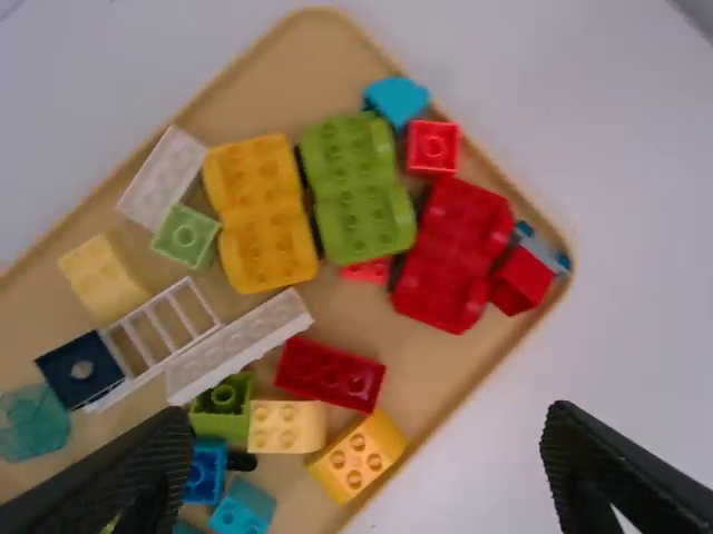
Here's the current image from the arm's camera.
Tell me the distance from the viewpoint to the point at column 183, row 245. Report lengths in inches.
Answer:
10.6
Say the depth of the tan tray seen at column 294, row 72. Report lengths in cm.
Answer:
30.2
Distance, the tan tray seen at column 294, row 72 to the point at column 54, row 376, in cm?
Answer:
24.1
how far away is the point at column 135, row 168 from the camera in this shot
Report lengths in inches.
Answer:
11.4
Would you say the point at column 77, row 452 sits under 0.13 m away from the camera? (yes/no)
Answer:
No
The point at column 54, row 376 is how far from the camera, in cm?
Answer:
23.9
